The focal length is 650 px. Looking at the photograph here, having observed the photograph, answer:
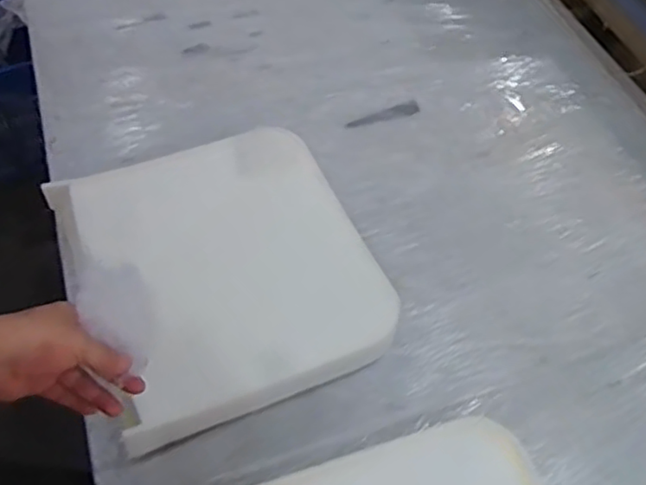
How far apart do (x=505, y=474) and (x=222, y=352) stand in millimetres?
403

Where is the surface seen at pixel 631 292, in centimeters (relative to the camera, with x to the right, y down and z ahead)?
(51.3, 8.3, 107.4)

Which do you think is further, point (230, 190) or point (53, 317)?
point (230, 190)

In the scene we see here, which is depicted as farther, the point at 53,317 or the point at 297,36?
the point at 297,36

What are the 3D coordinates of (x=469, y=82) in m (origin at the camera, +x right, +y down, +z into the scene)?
(0.301, -0.329, 1.333)

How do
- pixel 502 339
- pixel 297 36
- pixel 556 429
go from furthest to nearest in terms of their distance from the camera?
pixel 297 36
pixel 502 339
pixel 556 429

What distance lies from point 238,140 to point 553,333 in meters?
0.592

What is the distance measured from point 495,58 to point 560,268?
1.812 ft

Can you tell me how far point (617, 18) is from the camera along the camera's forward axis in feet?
4.889

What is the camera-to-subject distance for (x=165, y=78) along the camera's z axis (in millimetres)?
1305

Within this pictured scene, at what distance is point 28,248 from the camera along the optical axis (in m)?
1.661

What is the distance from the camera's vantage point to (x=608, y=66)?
1465 millimetres

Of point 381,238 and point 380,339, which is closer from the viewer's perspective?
point 380,339

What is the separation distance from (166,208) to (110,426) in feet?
1.121

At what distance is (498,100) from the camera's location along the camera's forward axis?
1.262 m

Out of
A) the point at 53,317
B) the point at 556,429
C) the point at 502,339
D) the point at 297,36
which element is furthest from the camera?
the point at 297,36

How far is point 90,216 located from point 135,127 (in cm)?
27.2

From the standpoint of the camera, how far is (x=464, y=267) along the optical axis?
1077 millimetres

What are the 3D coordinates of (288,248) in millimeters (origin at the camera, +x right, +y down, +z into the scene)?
(-53, 10, 988)

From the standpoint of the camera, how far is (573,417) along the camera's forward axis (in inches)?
36.00

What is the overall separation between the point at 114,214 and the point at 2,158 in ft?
3.520

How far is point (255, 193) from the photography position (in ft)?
3.373

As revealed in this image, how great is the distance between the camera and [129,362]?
0.611 meters
